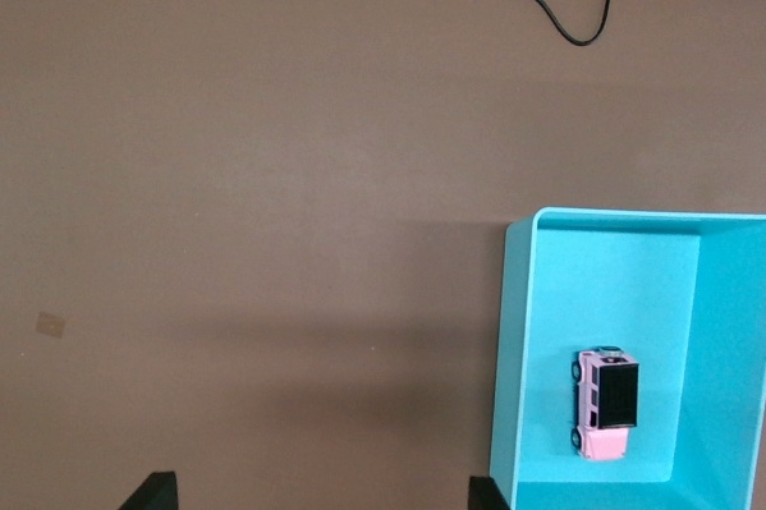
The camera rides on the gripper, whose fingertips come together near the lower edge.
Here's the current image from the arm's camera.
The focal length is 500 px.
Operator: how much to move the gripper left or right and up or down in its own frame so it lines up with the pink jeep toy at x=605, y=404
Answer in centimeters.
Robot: right: 27.3 cm, then down: 8.2 cm
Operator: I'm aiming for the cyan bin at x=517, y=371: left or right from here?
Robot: right
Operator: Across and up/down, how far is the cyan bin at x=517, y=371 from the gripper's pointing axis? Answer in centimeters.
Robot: right: 16.6 cm, then down: 3.7 cm
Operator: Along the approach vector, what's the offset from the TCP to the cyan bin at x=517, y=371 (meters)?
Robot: ~0.311 m
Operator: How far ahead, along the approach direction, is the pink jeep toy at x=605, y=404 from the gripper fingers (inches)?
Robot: ~13.6 in
